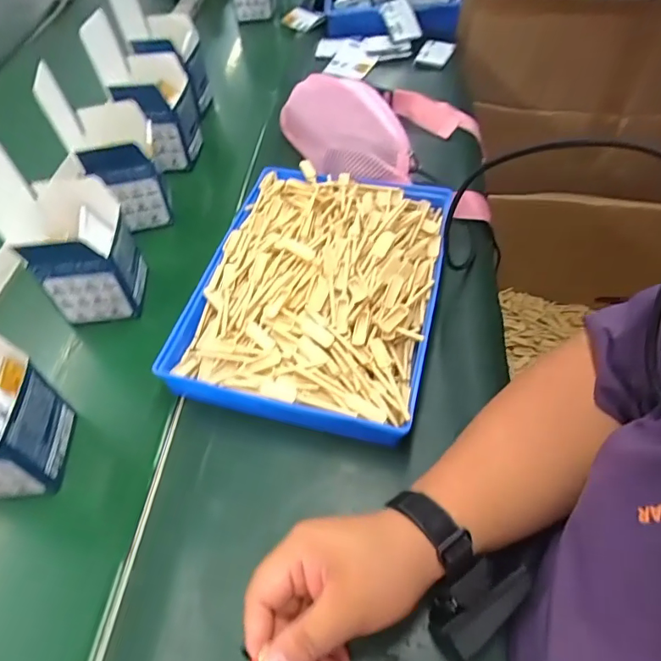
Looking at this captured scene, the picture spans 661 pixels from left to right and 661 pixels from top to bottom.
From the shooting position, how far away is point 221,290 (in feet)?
1.592

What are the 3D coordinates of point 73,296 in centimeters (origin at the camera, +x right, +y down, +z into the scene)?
(-26.7, -3.5, 48.3)

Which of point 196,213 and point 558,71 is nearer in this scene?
point 196,213

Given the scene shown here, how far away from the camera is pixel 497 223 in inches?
36.68

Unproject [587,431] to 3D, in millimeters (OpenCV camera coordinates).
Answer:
(179, 72, 345)

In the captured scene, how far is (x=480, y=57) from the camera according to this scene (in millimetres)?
874

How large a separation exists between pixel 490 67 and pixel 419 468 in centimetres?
79.6

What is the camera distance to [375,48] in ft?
2.766

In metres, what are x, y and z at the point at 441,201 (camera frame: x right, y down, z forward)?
(0.127, -0.148, 0.569)

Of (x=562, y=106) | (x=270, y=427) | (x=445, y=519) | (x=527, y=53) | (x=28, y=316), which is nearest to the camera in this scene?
(x=445, y=519)

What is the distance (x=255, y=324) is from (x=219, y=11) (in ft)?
2.901

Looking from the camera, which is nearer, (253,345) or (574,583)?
(574,583)

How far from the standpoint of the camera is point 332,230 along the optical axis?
50.8cm

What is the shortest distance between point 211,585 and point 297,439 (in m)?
0.133

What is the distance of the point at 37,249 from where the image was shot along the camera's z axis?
425 mm

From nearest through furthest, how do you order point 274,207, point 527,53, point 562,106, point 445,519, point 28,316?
point 445,519
point 274,207
point 28,316
point 527,53
point 562,106

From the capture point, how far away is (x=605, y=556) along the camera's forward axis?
10.30 inches

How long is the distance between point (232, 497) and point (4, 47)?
3.926 ft

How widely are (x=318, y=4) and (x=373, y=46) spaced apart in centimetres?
23.0

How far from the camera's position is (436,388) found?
0.442 metres

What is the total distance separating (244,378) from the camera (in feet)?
1.405

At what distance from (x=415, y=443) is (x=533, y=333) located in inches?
25.13
